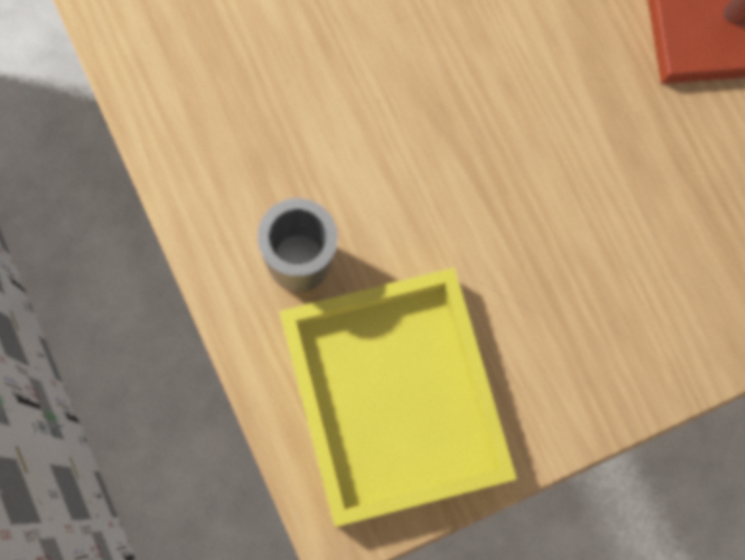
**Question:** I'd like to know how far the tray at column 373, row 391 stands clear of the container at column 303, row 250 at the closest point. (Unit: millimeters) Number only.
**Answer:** 8

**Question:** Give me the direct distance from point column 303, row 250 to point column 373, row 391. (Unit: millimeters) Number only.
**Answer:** 68

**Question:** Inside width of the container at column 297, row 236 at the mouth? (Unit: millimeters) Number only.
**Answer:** 23

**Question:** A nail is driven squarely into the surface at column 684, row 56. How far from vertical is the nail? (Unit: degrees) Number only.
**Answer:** 0

